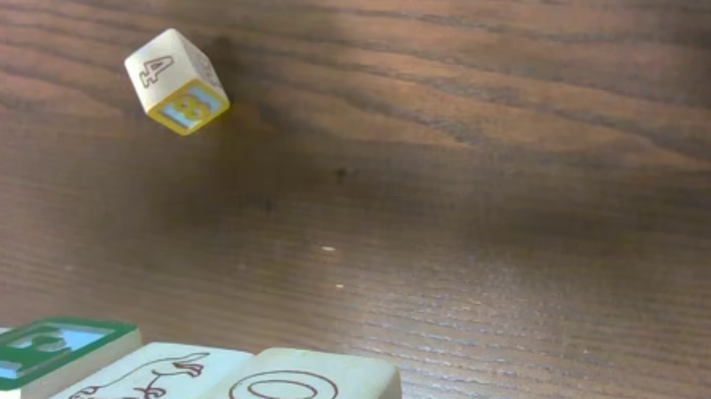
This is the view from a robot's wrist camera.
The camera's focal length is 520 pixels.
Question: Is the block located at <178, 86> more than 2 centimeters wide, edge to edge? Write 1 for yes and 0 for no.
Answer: 1

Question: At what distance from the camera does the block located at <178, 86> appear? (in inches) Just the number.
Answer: 9

